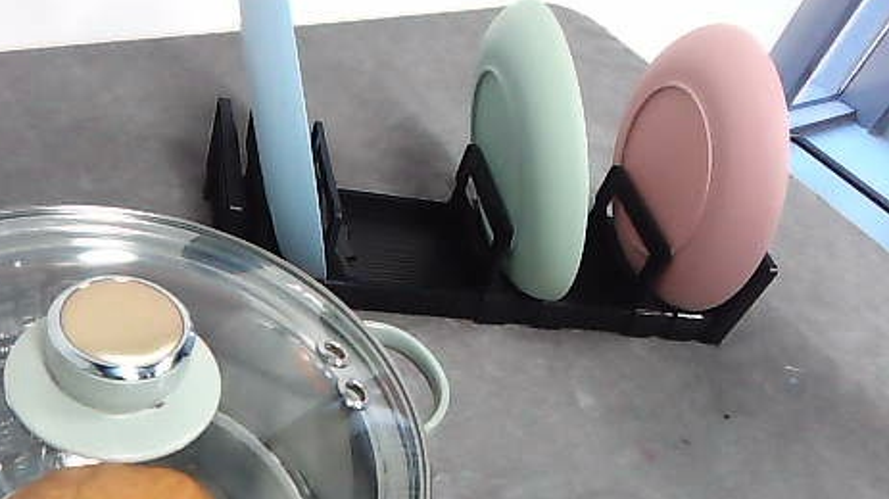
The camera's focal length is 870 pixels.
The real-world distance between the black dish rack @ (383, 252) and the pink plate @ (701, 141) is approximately 23 cm.
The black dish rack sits 65 cm from the camera.
